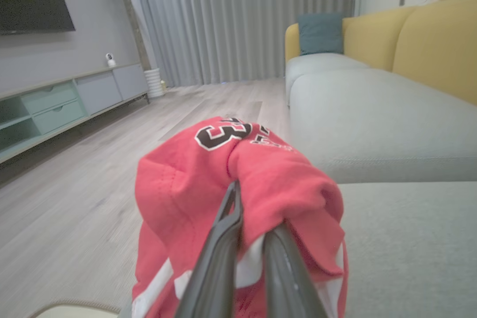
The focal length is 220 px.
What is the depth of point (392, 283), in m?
0.198
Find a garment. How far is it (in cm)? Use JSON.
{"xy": [227, 150], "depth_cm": 10.3}
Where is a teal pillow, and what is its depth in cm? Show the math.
Position in the image: (319, 24)
Edges: (299, 34), (341, 32)
Apparent size = sqrt((341 - 299)^2 + (34 - 32)^2) = 42 px
Physical size ≈ 43.3 cm
Distance from the camera = focal length * physical size / apparent size = 220 * 43.3 / 42 = 226.8 cm
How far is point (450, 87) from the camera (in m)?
0.813
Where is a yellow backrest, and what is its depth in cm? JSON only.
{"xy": [462, 52], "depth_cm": 74.7}
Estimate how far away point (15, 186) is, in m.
1.255
